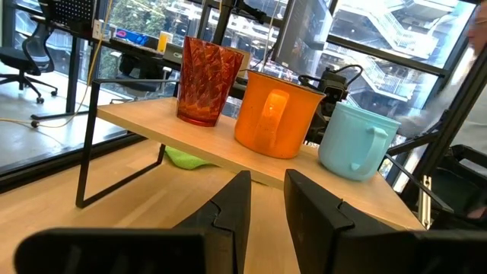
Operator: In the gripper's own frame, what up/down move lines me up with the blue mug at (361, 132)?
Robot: 4.0 cm down
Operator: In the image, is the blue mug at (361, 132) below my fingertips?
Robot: no
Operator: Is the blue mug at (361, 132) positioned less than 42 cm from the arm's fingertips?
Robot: yes
